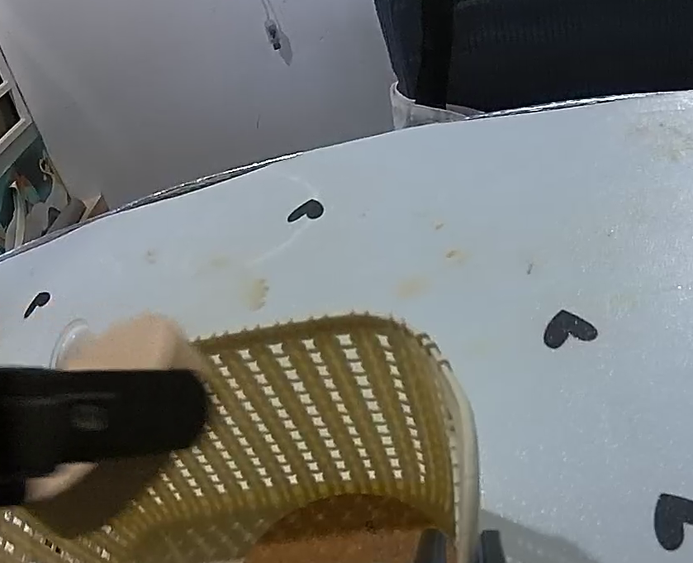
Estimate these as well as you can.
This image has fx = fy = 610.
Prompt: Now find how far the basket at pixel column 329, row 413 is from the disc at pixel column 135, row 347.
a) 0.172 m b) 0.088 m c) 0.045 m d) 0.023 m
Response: b)

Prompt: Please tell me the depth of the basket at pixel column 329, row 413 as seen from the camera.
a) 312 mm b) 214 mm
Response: b)

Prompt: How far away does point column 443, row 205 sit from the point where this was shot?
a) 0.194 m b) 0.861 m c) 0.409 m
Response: c)

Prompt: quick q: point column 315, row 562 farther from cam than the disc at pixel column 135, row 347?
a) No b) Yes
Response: b)

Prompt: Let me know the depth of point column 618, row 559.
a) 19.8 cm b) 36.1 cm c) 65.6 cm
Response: a)

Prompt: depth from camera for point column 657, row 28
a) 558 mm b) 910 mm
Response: a)

